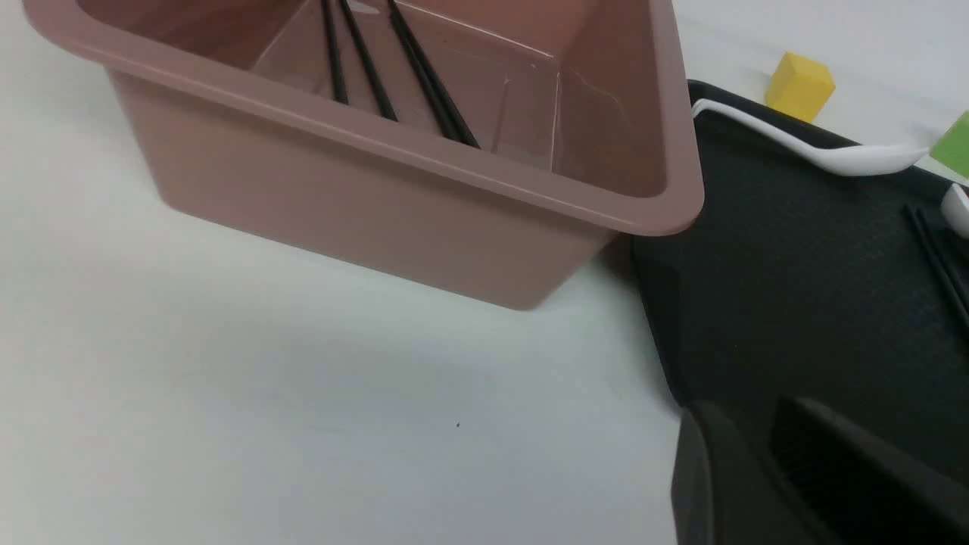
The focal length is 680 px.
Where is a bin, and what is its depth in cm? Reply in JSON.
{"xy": [378, 204], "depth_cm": 24.7}
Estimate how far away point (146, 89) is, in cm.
21.5
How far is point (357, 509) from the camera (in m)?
0.220
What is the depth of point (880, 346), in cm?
35.9
